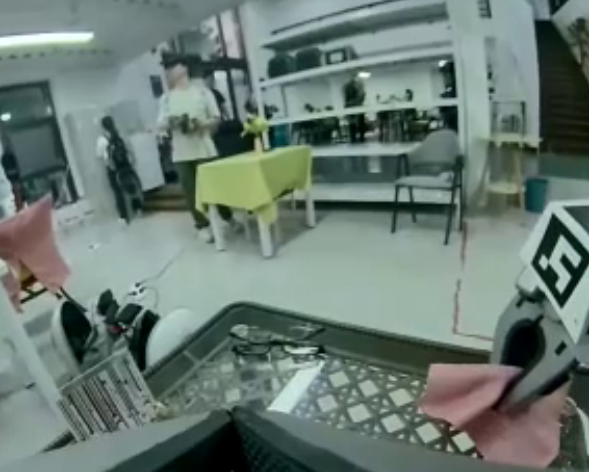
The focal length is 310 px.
Q1. Which object, pixel 286,269 or pixel 498,192, has more distance to the camera?
A1. Pixel 498,192.

Q2. What's the distance between pixel 53,179 and pixel 498,192?
A2. Approx. 6.03 metres.

Q3. Pixel 46,339 or pixel 40,362: which one is nearer the camera?
A3. Pixel 40,362.

Q4. does pixel 215,402 sit further than 0.5 metres away from the lens
A4. Nope.

Q5. By how much does the camera's distance to pixel 53,179 exceed its distance to pixel 57,423?
A5. Approx. 3.15 metres.

